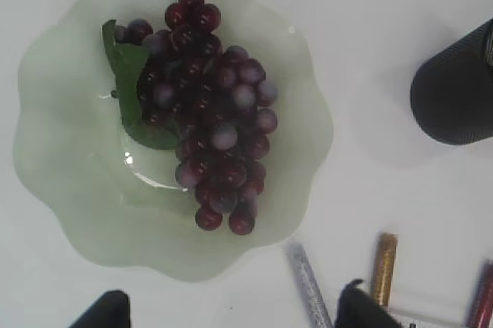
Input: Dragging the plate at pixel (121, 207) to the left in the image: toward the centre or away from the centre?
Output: away from the centre
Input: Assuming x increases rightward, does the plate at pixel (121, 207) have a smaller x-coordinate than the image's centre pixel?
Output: yes
